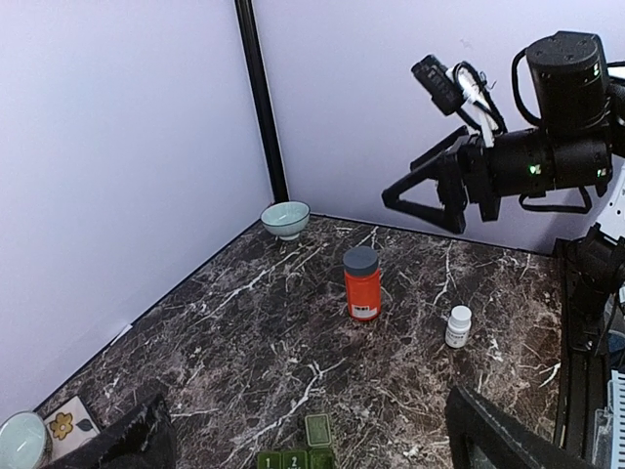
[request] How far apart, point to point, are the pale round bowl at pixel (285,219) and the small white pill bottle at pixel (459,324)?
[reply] 46.8cm
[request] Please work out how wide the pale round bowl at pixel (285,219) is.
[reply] 10.4cm
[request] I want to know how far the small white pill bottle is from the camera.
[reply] 40.9cm
